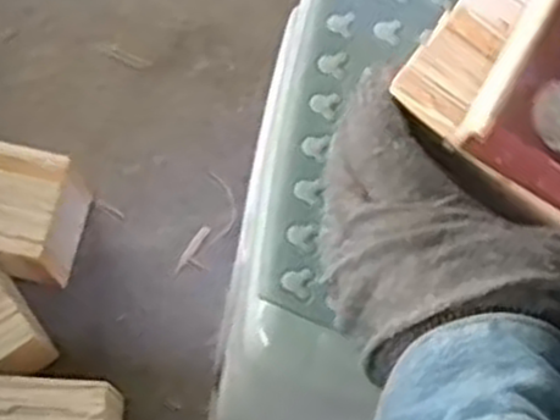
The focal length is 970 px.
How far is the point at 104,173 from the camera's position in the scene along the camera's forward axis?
2.687 ft

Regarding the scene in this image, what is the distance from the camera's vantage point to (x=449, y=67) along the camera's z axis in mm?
409

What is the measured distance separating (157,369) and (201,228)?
12.1 centimetres

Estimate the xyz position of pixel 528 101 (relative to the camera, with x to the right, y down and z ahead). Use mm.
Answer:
(91, -39, 357)

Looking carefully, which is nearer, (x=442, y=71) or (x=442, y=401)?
(x=442, y=401)

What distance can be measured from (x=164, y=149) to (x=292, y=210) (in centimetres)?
35.3

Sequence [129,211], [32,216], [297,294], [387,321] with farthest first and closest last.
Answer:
[129,211], [32,216], [297,294], [387,321]

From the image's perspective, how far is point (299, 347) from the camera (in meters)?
0.477

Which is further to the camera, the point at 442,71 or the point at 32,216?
the point at 32,216

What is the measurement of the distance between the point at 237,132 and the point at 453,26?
0.418 meters

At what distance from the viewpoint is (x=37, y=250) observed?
70.0 centimetres

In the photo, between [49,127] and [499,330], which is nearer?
[499,330]

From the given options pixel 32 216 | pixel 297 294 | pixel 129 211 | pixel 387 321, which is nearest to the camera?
pixel 387 321

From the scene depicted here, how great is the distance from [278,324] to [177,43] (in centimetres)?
43.2

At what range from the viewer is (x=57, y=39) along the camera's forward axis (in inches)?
33.19

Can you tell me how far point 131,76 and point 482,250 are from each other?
0.513 m

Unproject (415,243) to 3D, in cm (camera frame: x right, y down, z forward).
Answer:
(5.5, 1.4, 39.1)

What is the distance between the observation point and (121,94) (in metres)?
0.834

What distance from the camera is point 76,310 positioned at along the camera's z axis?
2.549ft

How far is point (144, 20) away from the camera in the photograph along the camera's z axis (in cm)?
85.5

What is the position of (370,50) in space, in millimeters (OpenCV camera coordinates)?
(47, -83, 516)

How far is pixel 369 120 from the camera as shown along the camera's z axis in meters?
0.411

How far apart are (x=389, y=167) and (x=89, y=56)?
1.631ft
